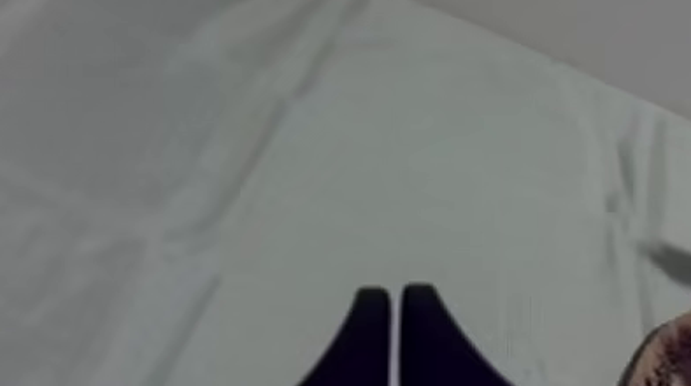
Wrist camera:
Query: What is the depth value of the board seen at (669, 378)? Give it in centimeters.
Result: The board seen at (669, 378) sits about 37.4 centimeters away.
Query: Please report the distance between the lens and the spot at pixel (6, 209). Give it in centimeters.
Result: Its depth is about 35.2 centimeters.
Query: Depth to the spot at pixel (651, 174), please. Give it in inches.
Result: The depth is 21.9 inches.
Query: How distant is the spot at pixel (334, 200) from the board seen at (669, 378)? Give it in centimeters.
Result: Somewhere around 24.0 centimeters.
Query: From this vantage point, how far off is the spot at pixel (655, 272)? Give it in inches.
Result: I'd estimate 18.0 inches.
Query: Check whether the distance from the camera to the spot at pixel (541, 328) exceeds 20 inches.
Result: No.
